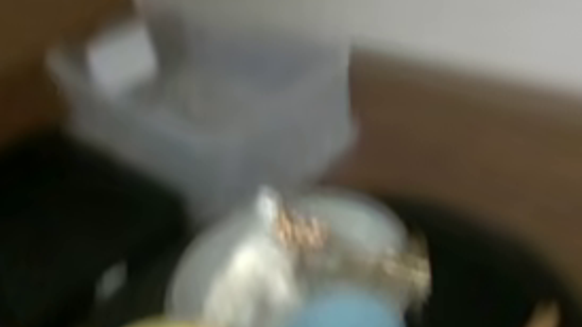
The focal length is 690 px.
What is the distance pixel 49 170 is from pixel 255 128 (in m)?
0.273

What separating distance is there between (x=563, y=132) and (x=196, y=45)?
1.479ft

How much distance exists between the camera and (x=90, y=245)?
64.3 cm

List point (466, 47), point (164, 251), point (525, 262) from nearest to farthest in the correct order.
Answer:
1. point (525, 262)
2. point (164, 251)
3. point (466, 47)

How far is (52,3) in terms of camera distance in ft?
3.519

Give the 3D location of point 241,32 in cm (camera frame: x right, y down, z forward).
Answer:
(-5.7, -15.1, 78.8)

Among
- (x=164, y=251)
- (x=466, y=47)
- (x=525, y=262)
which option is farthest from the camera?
(x=466, y=47)

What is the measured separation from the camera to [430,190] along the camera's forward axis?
0.639 m

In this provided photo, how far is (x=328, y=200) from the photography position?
2.015ft

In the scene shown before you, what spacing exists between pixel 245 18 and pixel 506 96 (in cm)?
44.6

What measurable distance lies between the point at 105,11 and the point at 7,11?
172 millimetres

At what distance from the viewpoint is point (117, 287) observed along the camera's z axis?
1.911 feet

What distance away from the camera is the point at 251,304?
0.551m

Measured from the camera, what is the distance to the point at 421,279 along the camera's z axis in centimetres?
53.5

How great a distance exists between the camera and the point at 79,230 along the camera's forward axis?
664 mm

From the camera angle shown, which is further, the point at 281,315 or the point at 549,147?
the point at 549,147

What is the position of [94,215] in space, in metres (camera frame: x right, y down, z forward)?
(-0.187, 0.048, 0.678)

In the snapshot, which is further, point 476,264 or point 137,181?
point 137,181

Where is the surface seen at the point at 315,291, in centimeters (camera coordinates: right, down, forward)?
(2.0, 9.9, 55.2)

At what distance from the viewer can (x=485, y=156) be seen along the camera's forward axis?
66.3cm

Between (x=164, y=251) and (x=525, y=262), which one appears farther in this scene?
(x=164, y=251)

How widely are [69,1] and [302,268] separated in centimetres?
72.1

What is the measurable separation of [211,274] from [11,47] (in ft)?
2.118
